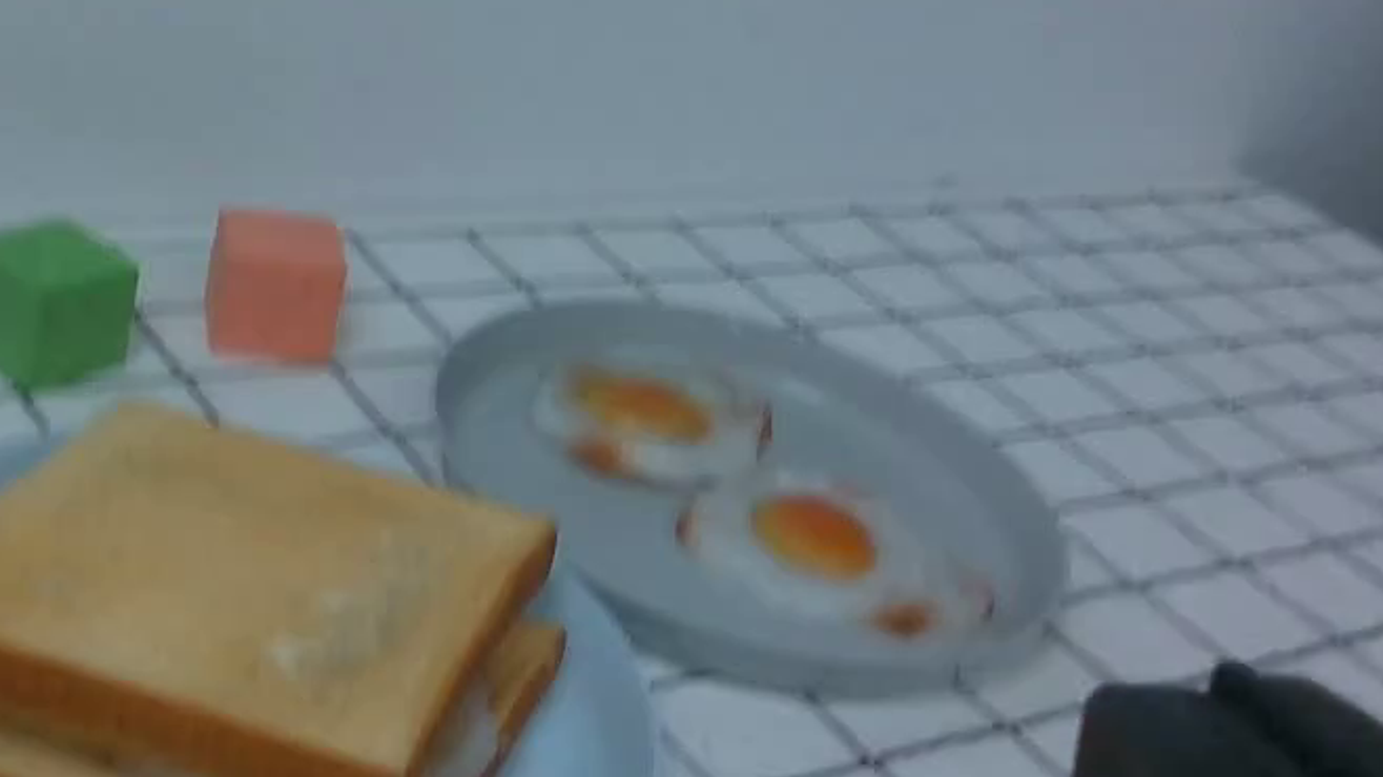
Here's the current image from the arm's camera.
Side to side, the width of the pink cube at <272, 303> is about 3.9 cm.
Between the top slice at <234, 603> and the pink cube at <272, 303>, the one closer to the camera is the top slice.
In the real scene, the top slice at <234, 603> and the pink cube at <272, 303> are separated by 18.4 cm, point to point.
